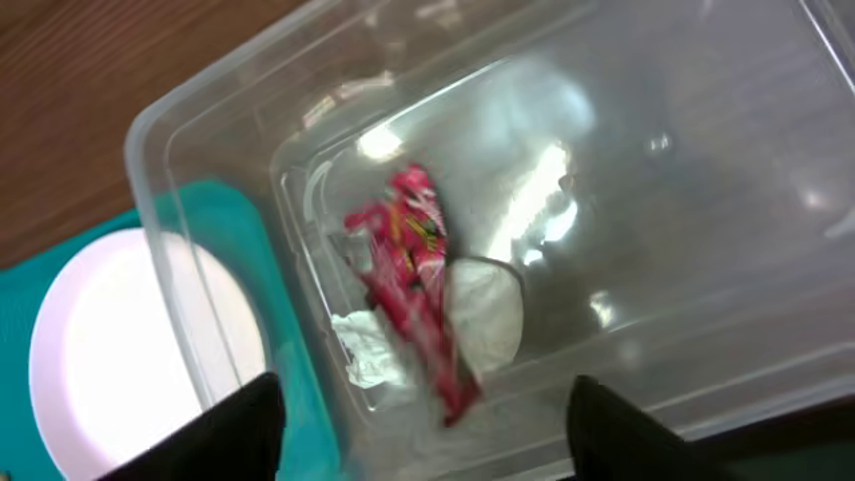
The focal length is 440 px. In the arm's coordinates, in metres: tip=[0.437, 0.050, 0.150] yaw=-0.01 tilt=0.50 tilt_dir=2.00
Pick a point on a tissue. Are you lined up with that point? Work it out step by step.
Tissue: pixel (362, 353)
Going straight down, the gripper lands at: (481, 315)
Gap right in the picture ≈ -0.064 m
Gap up in the picture ≈ -0.025 m
Picture right, in the arm's axes = (cos(yaw), sin(yaw)) = (cos(-0.01), sin(-0.01)) = (1.000, -0.010)
Picture up, in the arm's axes = (-sin(yaw), cos(yaw)) = (0.010, 1.000)
Move = gap right × picture right + gap up × picture up = -0.064 × (1.000, -0.010) + (-0.025) × (0.010, 1.000) = (-0.064, -0.024) m
New position = tip + move = (0.437, 0.050) + (-0.064, -0.024) = (0.373, 0.026) m
Length of the move = √((-0.064)² + (-0.024)²) = 0.068 m
Lined up (within 0.02 m)? 0.068 ≥ 0.02, so no
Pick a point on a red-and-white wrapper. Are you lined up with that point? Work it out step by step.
Red-and-white wrapper: pixel (408, 286)
Going straight down, the gripper lands at: (481, 315)
Gap right in the picture ≈ -0.040 m
Gap up in the picture ≈ 0.012 m
Picture right, in the arm's axes = (cos(yaw), sin(yaw)) = (cos(-0.01), sin(-0.01)) = (1.000, -0.010)
Picture up, in the arm's axes = (-sin(yaw), cos(yaw)) = (0.010, 1.000)
Move = gap right × picture right + gap up × picture up = -0.040 × (1.000, -0.010) + 0.012 × (0.010, 1.000) = (-0.040, 0.012) m
New position = tip + move = (0.437, 0.050) + (-0.040, 0.012) = (0.397, 0.062) m
Length of the move = √((-0.040)² + 0.012²) = 0.042 m
Lined up (within 0.02 m)? 0.042 ≥ 0.02, so no
